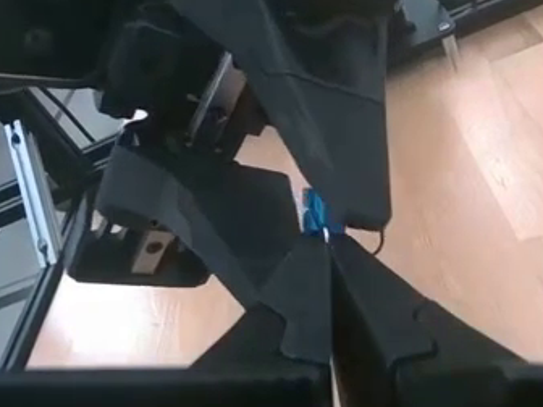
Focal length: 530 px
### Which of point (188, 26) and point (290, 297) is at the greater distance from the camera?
point (188, 26)

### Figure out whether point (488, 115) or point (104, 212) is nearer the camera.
point (104, 212)

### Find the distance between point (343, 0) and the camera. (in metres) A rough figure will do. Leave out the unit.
0.14

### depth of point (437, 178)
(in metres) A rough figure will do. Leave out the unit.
0.36

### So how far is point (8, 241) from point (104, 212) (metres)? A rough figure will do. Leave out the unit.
2.70

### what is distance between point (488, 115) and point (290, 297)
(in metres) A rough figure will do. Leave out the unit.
0.36

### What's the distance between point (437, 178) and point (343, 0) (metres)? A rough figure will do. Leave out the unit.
0.25

